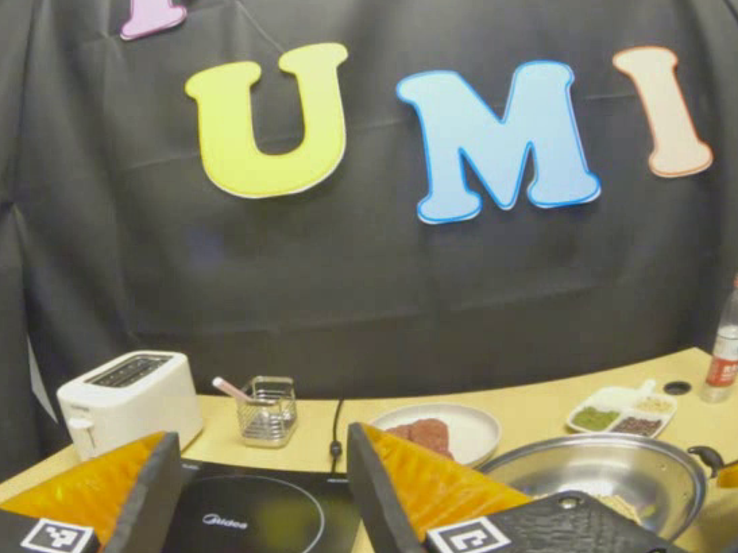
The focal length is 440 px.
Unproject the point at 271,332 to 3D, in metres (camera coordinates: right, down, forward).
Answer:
(-0.193, 0.133, 0.859)

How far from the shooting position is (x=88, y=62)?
789mm

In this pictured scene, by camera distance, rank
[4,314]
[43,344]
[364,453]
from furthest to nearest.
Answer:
1. [43,344]
2. [4,314]
3. [364,453]

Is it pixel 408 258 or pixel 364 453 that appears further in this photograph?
pixel 408 258

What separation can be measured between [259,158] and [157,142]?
24.7 centimetres

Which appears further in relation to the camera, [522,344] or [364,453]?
[522,344]

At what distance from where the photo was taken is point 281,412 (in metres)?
0.669

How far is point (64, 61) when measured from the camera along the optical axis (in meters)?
0.794

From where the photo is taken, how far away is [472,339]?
0.840m

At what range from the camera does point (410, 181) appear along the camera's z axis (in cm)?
79.7

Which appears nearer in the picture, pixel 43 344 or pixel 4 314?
pixel 4 314

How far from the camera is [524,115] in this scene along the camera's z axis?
2.514 feet

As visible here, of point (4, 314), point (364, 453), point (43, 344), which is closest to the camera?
point (364, 453)

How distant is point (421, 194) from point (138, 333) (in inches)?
27.60

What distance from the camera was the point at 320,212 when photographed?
2.671 ft

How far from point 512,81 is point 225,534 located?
37.44 inches

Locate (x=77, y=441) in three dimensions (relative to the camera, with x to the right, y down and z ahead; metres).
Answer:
(-0.382, 0.285, 0.464)

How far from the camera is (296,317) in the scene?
2.795 feet

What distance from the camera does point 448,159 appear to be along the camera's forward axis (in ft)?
2.588

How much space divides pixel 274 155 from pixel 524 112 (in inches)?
20.28

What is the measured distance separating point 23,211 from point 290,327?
2.494 ft

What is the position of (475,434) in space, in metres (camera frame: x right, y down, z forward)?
(0.185, 0.293, 0.651)

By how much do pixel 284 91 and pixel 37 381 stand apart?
1.008 meters
